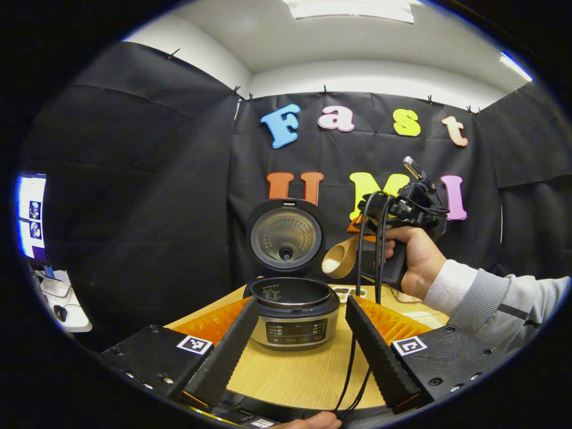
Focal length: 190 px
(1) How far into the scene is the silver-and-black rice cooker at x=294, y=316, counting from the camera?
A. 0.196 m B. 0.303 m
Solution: B
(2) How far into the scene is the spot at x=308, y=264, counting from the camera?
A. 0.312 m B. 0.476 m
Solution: B
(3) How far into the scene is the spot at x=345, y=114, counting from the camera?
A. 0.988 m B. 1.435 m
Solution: A
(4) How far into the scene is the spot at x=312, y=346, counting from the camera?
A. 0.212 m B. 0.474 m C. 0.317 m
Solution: C
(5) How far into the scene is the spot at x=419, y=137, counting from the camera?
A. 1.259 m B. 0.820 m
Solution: B
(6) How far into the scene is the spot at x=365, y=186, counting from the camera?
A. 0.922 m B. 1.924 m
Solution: A
